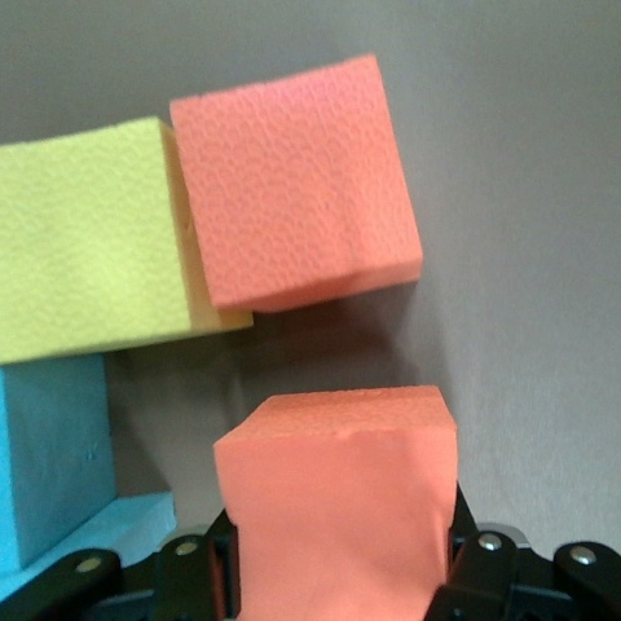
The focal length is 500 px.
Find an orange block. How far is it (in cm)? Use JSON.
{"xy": [337, 479], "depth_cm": 12.0}
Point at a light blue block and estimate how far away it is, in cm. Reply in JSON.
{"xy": [40, 462], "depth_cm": 15.4}
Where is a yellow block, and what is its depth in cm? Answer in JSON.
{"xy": [84, 258], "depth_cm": 13.6}
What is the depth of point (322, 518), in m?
0.121
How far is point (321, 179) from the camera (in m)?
0.135
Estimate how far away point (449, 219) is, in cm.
19.7
